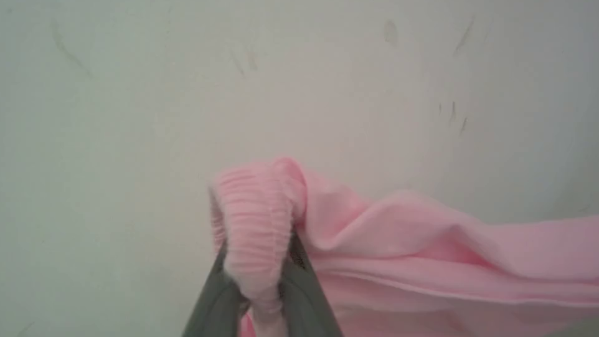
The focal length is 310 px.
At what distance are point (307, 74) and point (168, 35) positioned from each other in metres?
0.090

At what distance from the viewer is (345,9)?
0.832ft

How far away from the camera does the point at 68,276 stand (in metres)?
0.232

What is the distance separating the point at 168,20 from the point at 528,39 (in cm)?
37.8

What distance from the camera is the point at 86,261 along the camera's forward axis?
0.755ft

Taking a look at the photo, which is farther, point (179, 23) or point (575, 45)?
point (575, 45)

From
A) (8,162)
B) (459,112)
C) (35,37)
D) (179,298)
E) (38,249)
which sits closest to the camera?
(35,37)

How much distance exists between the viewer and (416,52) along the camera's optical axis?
30.3 centimetres

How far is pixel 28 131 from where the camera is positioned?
0.178 metres

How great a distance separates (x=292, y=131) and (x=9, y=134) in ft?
0.602

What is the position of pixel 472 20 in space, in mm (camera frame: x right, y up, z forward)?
(174, 149, 324)

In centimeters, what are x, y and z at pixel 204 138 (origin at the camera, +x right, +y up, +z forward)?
(-6.6, 2.1, 21.0)

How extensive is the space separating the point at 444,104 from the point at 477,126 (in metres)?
0.044

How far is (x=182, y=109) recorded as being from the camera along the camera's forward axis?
197mm

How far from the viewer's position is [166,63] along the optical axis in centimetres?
18.2

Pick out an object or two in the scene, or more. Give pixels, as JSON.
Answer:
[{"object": "gathered waistband", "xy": [252, 224]}]

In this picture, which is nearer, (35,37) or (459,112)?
(35,37)

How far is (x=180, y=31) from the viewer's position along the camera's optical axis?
0.579ft
